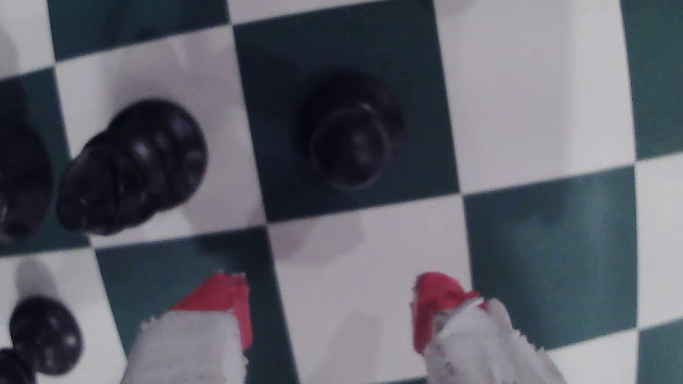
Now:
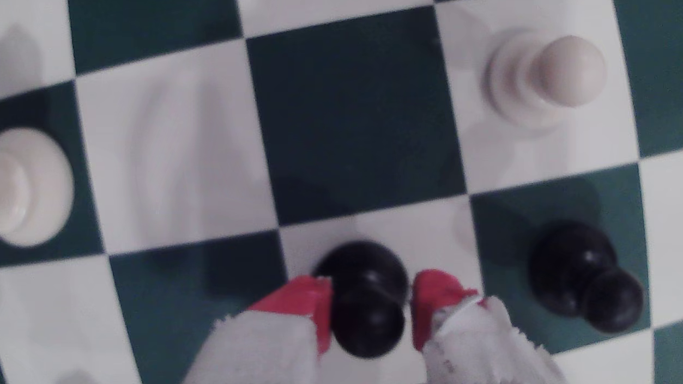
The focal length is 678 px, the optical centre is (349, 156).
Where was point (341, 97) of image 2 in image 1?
out of view
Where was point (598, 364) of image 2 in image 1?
[557, 5]
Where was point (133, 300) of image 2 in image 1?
out of view
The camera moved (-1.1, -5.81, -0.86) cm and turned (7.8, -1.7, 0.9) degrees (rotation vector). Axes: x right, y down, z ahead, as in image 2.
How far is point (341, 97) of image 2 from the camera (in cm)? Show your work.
In image 1: out of view, so can't triangulate
Estimated depth ≈ 12.9 cm
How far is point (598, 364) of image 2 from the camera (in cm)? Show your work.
In image 1: (557, 5)
Lens distortion: too large to triangulate
Estimated depth ≈ 13.1 cm
